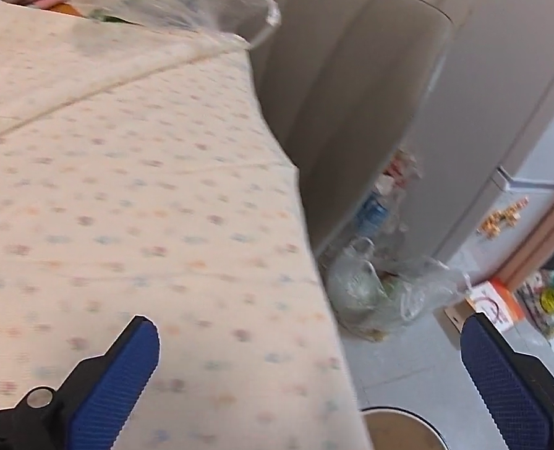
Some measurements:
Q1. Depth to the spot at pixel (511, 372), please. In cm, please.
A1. 7.4

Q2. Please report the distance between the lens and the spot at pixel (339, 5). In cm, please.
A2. 64.5

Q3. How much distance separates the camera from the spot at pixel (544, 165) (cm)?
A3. 85.3

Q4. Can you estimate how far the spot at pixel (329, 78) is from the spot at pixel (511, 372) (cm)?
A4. 67.8

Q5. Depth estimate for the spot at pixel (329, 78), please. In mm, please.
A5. 675

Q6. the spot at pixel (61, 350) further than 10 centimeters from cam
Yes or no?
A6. Yes

